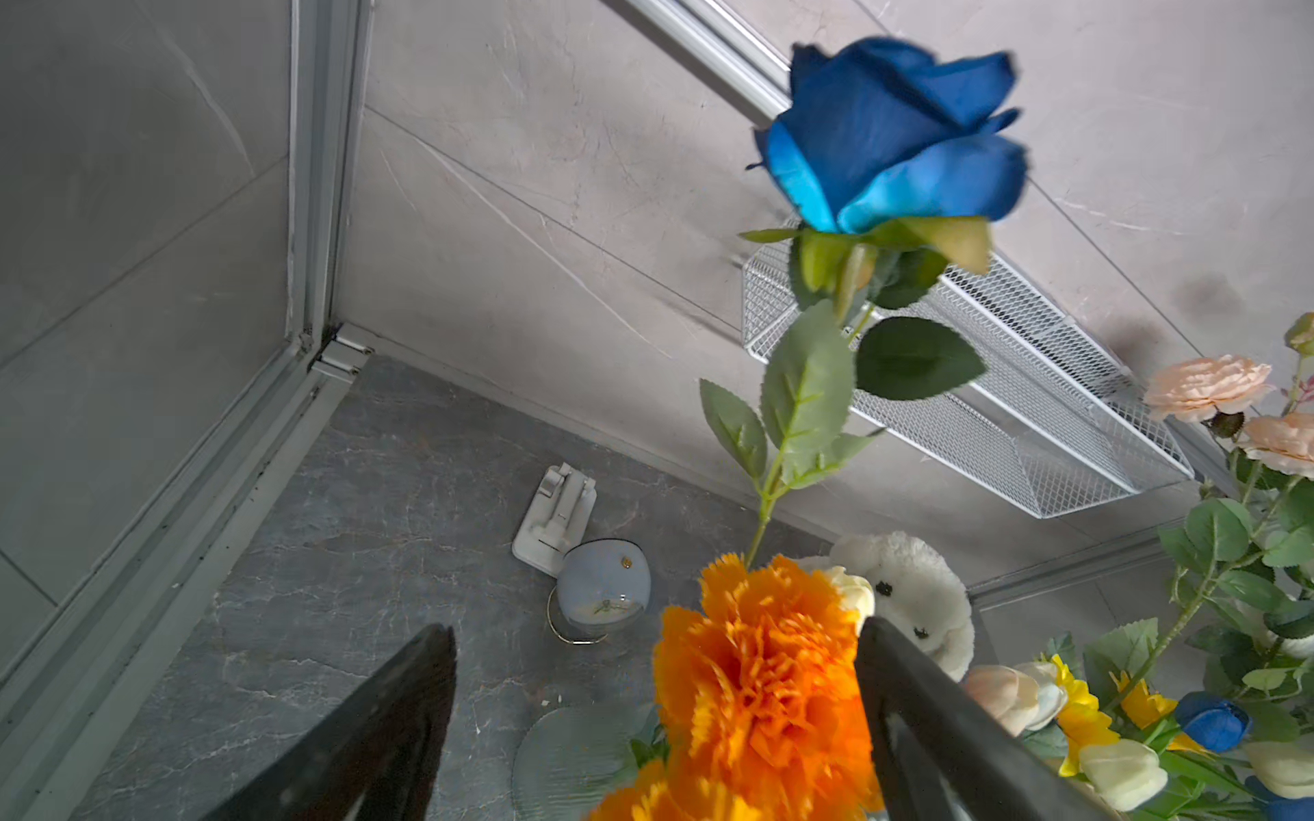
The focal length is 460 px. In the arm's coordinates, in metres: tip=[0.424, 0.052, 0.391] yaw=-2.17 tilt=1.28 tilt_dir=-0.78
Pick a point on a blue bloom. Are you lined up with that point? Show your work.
Blue bloom: at (887, 144)
Spot straight below the gripper: (383, 798)
Error right in the image: about 0.020 m
Error up in the image: about 0.096 m
Image right, in the arm's axes = (cos(yaw), sin(yaw)) = (cos(-2.17), sin(-2.17)) = (-0.564, -0.826)
Image up, in the arm's axes = (-sin(yaw), cos(yaw)) = (0.826, -0.564)
Move = error right * image right + error up * image up = 0.020 * (-0.564, -0.826) + 0.096 * (0.826, -0.564) = (0.068, -0.071) m
New position = tip + move = (0.424, 0.052) + (0.068, -0.071) = (0.492, -0.019) m
Distance to move = sqrt(0.068^2 + (-0.071)^2) = 0.098 m
Lined up (within 0.02 m)? 0.098 >= 0.02, so no
